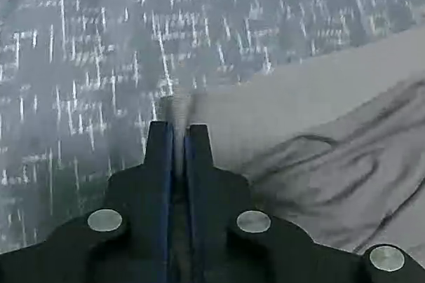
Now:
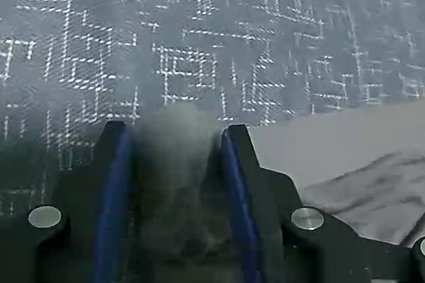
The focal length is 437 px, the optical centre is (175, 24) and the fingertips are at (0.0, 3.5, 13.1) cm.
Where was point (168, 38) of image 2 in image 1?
[157, 8]
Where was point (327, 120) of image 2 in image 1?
[322, 62]
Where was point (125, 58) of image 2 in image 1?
[120, 31]
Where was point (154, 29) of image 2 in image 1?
[143, 2]
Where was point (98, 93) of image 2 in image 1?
[99, 63]
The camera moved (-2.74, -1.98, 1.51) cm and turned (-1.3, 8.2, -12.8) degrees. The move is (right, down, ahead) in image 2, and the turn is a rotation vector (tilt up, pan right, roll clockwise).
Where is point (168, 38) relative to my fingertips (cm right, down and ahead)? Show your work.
Same point in image 1: (157, 8)
Lens distortion: small
Without the rotation = (157, 8) rotated by (1.3, -8.2, 12.8) degrees = (99, -13)
Parallax in x = 99 − 168 = -69 px
Pixels from centre = 99 − 175 = -76 px
Depth = (focal length × move right − pixels from centre × move ahead) / parallax = (437 × (-2.74) − (-76) × 1.51) / (-69) = (-1197.38 − (-114.76)) / (-69) = -1082.62 / (-69) = 15.7 cm
Right of the camera = (x − centre x) × depth / focal length = (168 − 175) × 15.7 / 437 = -0.3 cm
Down from the camera = (y − centre y) × depth / focal length = (38 − 24) × 15.7 / 437 = 0.5 cm
Offset = (right, down, depth) − fingertips = (-0.3, 0.5, 15.7) − (0.0, 3.5, 13.1) = (-0.3, -3.0, 2.6) cm
Would the fingertips close on that exact spot? no
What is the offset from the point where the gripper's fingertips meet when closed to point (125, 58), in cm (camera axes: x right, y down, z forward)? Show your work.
Same point in image 1: (120, 31)
Lens distortion: small
Without the rotation = (120, 31) rotated by (1.3, -8.2, 12.8) degrees = (56, 1)
Parallax in x = 56 − 125 = -69 px
Pixels from centre = 56 − 175 = -119 px
Depth = (focal length × move right − pixels from centre × move ahead) / parallax = (437 × (-2.74) − (-119) × 1.51) / (-69) = (-1197.38 − (-179.69)) / (-69) = -1017.69 / (-69) = 14.7 cm
Right of the camera = (x − centre x) × depth / focal length = (125 − 175) × 14.7 / 437 = -1.7 cm
Down from the camera = (y − centre y) × depth / focal length = (58 − 24) × 14.7 / 437 = 1.1 cm
Offset = (right, down, depth) − fingertips = (-1.7, 1.1, 14.7) − (0.0, 3.5, 13.1) = (-1.7, -2.4, 1.6) cm
Would the fingertips close on that exact spot? no
